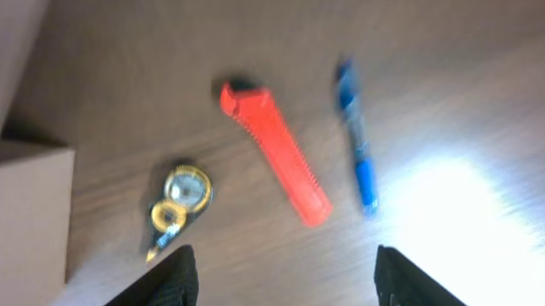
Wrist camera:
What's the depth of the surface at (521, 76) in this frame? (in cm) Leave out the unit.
28.9
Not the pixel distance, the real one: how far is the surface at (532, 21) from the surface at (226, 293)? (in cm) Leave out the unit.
38.2
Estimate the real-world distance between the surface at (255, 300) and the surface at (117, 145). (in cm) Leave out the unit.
19.2
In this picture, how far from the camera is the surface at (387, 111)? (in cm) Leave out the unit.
29.2
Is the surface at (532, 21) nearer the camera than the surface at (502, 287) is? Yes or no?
Yes
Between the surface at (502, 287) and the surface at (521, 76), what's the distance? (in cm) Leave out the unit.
21.3
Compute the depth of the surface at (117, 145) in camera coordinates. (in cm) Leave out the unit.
29.1
